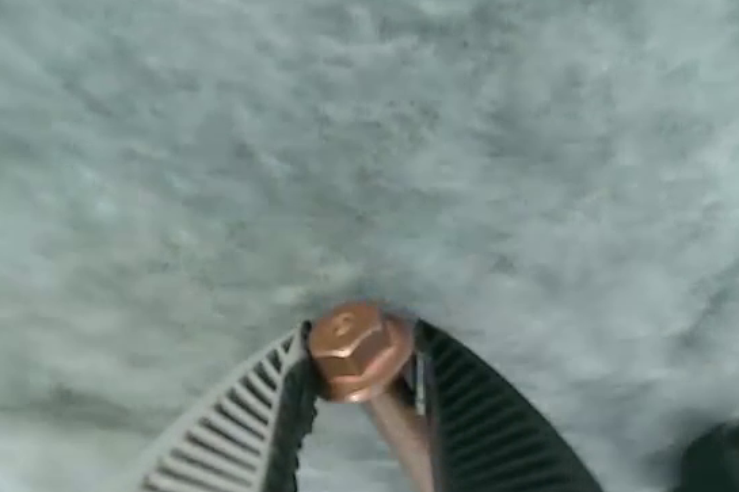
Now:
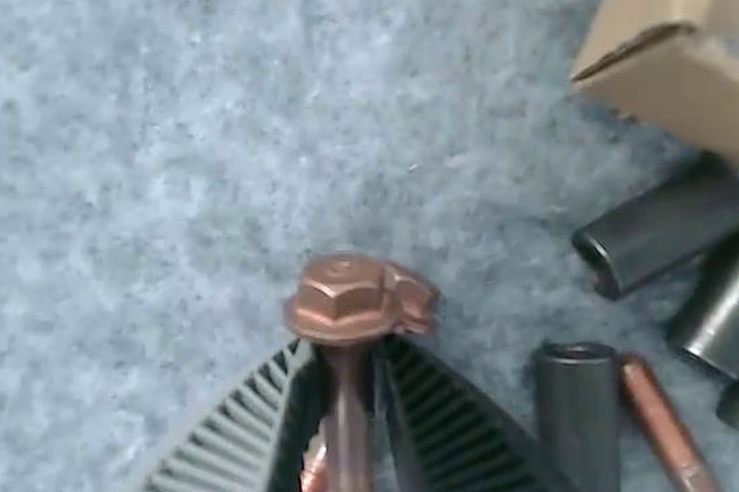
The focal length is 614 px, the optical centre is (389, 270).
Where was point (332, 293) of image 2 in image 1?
moved
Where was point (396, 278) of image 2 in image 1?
moved
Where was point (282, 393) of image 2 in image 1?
on the gripper
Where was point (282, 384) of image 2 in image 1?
on the gripper
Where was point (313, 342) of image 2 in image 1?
moved
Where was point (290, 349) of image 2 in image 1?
on the gripper
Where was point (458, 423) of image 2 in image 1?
on the gripper
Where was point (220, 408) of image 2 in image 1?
on the gripper
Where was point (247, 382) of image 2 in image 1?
on the gripper
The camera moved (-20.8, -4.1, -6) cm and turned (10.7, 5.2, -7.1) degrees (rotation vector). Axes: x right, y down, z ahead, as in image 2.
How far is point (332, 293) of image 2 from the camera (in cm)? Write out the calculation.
Same point in image 1: it moved, so can't triangulate
Depth ≈ 10.8 cm
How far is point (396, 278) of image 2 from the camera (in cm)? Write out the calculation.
Same point in image 1: it moved, so can't triangulate
Depth ≈ 11.4 cm
